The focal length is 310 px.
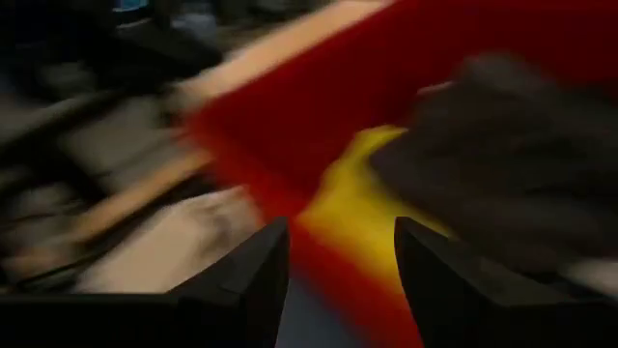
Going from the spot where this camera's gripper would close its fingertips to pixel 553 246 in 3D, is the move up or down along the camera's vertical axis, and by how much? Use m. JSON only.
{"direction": "down", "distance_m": 0.045}

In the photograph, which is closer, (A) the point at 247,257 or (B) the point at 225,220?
(A) the point at 247,257

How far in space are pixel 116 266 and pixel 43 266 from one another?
0.146 metres

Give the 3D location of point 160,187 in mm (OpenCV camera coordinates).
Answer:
(-301, 22, 626)

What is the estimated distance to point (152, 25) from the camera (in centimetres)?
20.7

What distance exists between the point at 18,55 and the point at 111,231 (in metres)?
0.466

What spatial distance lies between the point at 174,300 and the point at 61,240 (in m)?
0.694

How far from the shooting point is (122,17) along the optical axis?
0.647 ft

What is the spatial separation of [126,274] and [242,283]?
50.9cm

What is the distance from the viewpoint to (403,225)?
0.098m

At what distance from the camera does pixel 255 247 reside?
79 millimetres

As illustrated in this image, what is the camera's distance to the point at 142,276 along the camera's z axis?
467 mm

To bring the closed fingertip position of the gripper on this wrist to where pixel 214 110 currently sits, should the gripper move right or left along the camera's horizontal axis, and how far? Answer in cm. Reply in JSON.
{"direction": "left", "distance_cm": 11.3}

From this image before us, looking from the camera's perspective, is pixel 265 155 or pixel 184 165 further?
pixel 184 165

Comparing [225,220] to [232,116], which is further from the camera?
[225,220]

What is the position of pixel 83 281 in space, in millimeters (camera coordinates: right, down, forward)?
(-359, 166, 490)

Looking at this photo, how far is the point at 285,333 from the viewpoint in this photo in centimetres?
37.9

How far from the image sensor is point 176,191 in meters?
0.608

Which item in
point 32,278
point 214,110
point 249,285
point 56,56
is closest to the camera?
point 249,285

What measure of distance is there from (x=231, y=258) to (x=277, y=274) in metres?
0.016

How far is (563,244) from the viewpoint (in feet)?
0.912

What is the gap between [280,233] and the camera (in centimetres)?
9.0

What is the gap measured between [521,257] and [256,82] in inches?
12.37

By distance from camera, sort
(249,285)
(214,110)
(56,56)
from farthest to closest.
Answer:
(214,110) > (56,56) > (249,285)

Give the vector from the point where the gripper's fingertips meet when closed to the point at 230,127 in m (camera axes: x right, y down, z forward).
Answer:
(-0.100, -0.073, 0.238)

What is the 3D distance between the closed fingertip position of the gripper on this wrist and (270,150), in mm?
283

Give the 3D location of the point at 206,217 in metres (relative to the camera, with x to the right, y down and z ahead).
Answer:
(-0.175, 0.069, 0.522)
